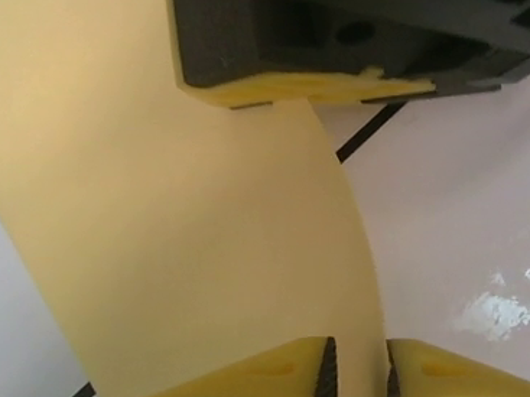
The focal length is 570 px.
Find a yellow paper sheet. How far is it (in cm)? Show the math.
Pixel: (185, 231)
Edges: (43, 297), (326, 138)
Span in the image = √((326 − 43)² + (297 − 138)²) = 325 px
Real span ≈ 9.3 cm
Distance from the camera = focal length × real span / span in the image = 570 × 9.3 / 325 = 16.3 cm
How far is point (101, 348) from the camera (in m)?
0.154
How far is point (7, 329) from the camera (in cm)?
16.0
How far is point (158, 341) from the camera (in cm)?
15.3
